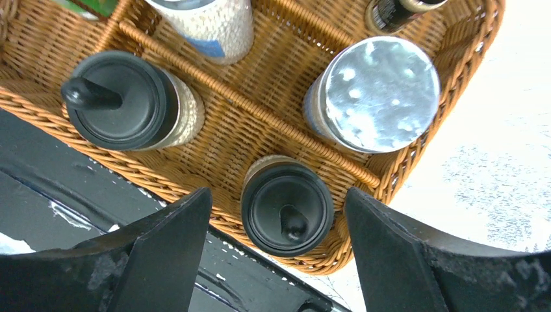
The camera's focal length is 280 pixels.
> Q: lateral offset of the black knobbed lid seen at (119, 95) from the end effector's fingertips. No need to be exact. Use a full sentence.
With respect to the gripper tips, the lateral displacement of the black knobbed lid seen at (119, 95) is 93 millimetres to the left.
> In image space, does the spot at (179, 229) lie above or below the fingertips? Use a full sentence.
In the image, the spot at (179, 229) is below the fingertips.
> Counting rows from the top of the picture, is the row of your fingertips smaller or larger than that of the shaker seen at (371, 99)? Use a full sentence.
The row number is larger for the fingertips.
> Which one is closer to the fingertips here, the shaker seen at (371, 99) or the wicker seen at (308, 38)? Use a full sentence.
Out of the shaker seen at (371, 99) and the wicker seen at (308, 38), the TCP is closer to the shaker.
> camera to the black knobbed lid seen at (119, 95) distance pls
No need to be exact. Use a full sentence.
From where the picture was taken, the black knobbed lid seen at (119, 95) is about 166 millimetres away.
